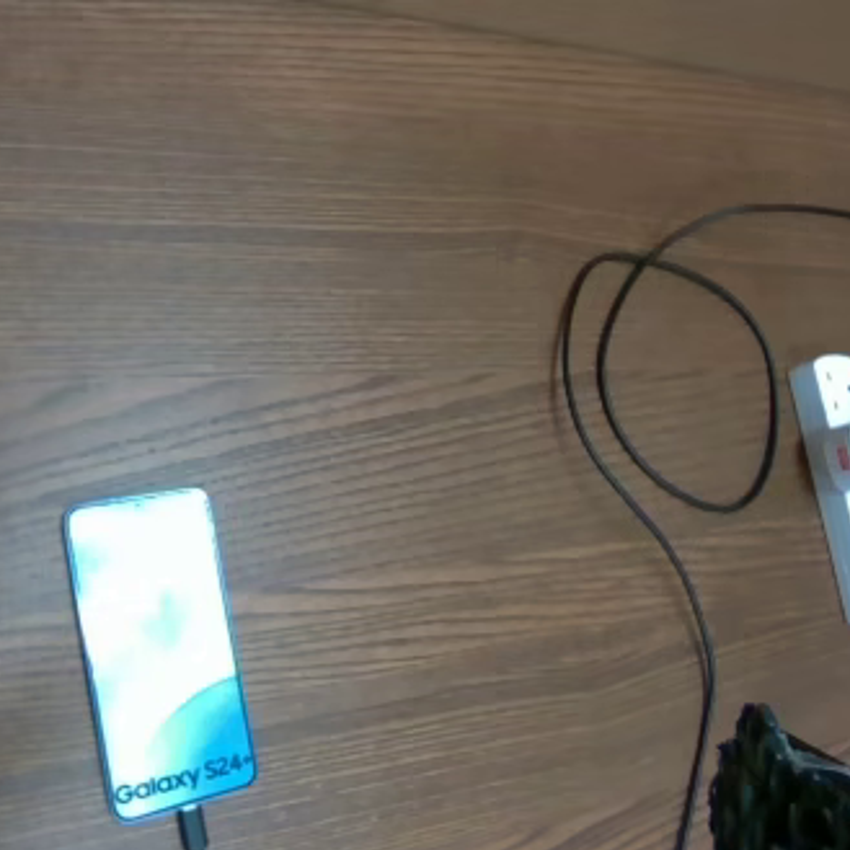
The phone is located 35 centimetres from the end effector's fingertips.
